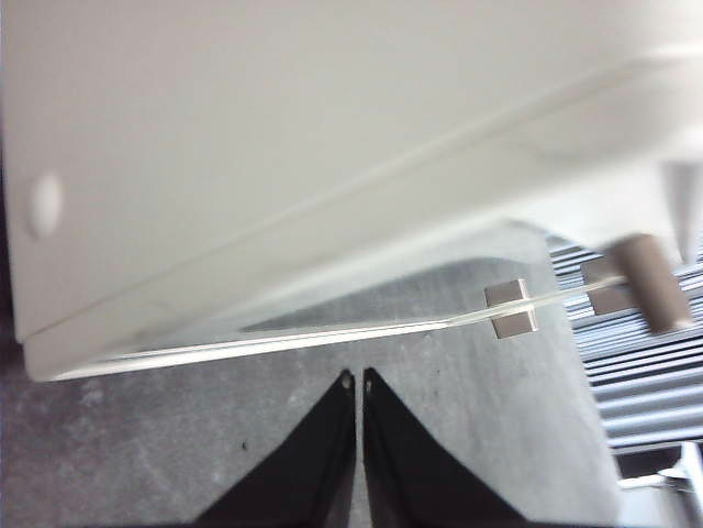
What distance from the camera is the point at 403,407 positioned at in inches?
3.85

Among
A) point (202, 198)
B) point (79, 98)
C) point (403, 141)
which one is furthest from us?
point (79, 98)

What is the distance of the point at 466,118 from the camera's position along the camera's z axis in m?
0.090

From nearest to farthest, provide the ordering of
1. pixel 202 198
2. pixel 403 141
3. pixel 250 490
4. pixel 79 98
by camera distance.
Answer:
1. pixel 250 490
2. pixel 403 141
3. pixel 202 198
4. pixel 79 98

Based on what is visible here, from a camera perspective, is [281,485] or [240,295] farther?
[240,295]

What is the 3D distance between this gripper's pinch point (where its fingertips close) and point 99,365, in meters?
0.079

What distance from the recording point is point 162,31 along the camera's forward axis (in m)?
0.127

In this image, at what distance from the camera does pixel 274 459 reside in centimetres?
8.0

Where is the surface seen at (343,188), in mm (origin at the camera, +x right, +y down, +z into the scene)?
(-3, -15, 100)

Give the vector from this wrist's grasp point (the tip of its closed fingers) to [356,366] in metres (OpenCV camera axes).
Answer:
(-0.002, 0.044, 0.211)

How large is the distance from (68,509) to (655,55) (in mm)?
214

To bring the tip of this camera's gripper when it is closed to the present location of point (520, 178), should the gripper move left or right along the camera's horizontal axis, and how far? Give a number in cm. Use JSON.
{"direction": "right", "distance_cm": 2.8}

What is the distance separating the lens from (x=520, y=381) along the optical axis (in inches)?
24.25

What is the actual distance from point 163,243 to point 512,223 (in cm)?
8.0

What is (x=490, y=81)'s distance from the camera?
89 mm

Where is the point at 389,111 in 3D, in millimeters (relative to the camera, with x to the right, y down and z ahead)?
(6, -30, 97)

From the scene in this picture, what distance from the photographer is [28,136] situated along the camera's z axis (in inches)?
5.89

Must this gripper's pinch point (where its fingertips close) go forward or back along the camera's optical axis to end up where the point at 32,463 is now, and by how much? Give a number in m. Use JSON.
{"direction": "forward", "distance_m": 0.039}

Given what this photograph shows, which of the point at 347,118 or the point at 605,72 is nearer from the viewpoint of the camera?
the point at 605,72

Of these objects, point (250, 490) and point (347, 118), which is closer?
point (250, 490)

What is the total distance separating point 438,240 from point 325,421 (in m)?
0.040

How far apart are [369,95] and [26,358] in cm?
12.6

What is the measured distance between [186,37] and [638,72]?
0.329 ft

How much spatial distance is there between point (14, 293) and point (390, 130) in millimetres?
127

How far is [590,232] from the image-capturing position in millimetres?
119

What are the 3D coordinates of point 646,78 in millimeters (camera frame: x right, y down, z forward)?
(45, -29, 78)

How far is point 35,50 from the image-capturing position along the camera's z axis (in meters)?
0.152
